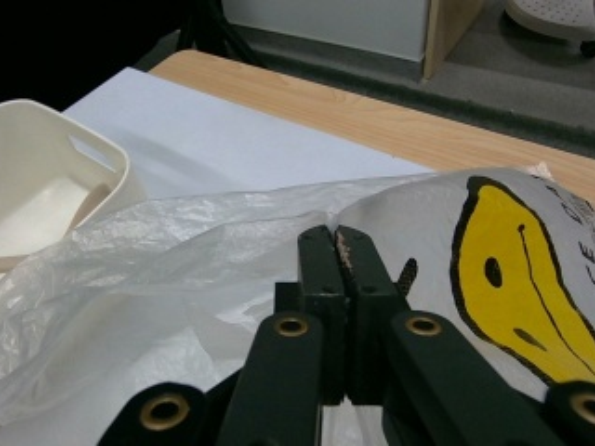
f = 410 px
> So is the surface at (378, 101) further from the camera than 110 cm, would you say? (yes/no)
No
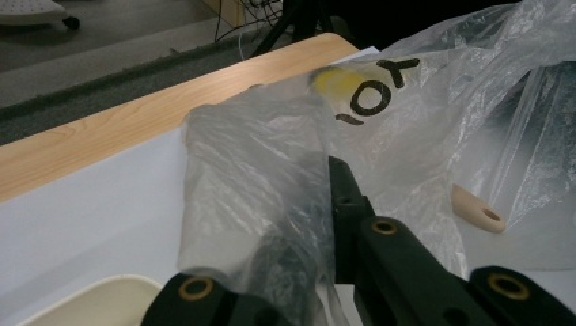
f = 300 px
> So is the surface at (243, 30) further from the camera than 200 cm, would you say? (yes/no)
No
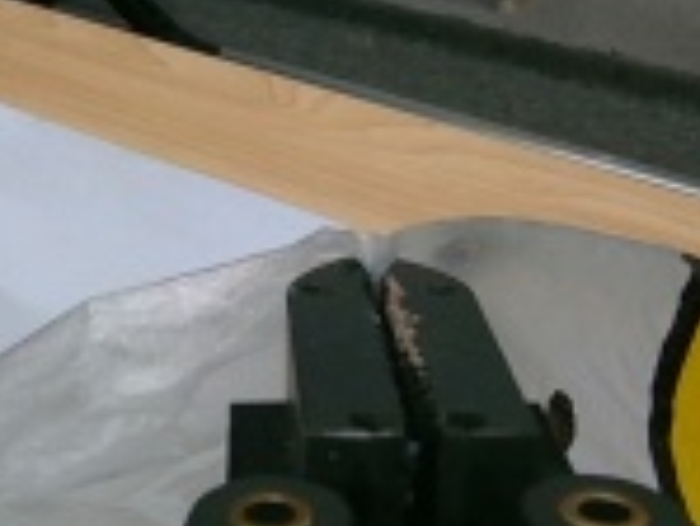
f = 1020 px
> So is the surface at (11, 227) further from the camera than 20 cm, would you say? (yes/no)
Yes
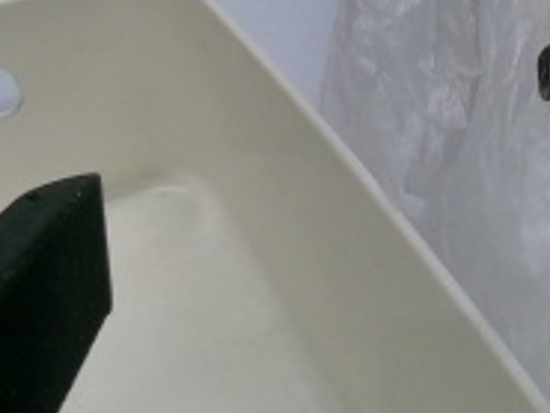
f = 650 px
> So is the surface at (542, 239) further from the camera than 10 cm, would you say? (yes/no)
Yes
